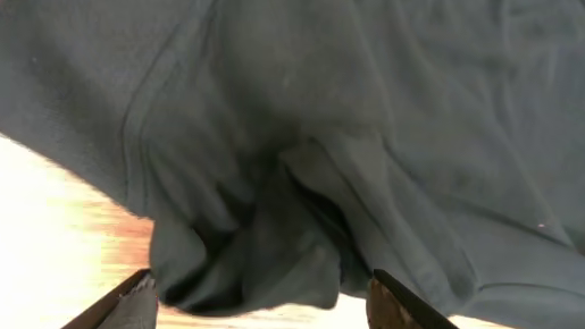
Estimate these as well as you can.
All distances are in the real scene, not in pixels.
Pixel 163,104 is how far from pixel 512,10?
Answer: 26 centimeters
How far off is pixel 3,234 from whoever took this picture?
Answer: 13 centimeters
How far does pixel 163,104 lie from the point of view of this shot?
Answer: 16 centimeters
